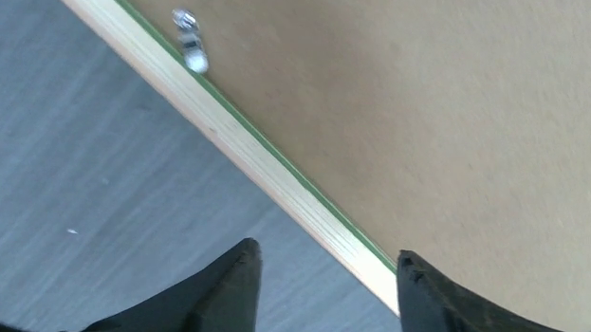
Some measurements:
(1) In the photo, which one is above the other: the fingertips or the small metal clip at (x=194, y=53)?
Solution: the small metal clip at (x=194, y=53)
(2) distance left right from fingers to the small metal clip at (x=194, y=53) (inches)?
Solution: left: 2.3
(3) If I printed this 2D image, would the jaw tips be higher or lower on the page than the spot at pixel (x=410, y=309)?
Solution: higher
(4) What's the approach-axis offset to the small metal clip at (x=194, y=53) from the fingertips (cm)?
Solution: 8.1
